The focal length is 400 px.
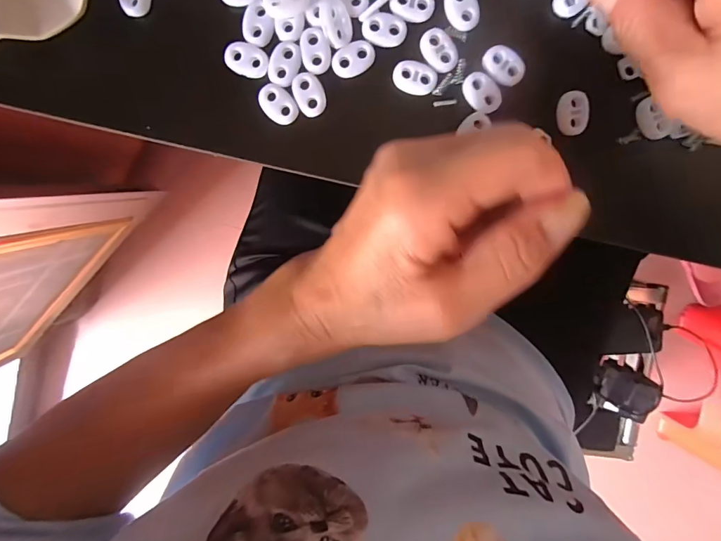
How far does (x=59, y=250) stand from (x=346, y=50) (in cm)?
69.0

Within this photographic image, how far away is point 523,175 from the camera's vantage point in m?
0.133

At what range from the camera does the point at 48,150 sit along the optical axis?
594 millimetres

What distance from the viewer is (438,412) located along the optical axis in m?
0.251

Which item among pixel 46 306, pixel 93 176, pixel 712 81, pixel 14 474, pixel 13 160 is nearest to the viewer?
pixel 712 81

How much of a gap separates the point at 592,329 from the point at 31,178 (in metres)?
0.787

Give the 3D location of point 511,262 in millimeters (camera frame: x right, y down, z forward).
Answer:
(51, -3, 138)

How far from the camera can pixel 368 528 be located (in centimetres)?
16.9

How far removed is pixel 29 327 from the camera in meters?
0.827

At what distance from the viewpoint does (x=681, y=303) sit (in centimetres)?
108.1

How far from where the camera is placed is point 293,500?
0.176 m

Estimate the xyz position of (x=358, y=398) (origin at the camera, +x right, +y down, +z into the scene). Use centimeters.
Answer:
(-0.2, 7.8, 25.7)

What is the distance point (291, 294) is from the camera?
0.608ft

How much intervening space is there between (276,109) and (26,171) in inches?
23.09

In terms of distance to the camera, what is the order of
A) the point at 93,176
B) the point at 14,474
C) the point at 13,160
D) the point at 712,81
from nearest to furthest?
1. the point at 712,81
2. the point at 14,474
3. the point at 13,160
4. the point at 93,176

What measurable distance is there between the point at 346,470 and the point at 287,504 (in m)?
0.031

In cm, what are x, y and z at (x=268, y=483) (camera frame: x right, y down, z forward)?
(-4.1, 9.2, 18.4)

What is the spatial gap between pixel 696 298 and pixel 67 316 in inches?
62.82

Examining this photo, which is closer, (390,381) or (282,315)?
(282,315)

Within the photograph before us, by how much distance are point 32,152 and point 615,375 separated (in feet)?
3.213

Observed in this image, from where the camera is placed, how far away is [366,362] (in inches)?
12.26

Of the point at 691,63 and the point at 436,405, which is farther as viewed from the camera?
the point at 436,405

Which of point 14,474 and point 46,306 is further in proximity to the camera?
point 46,306
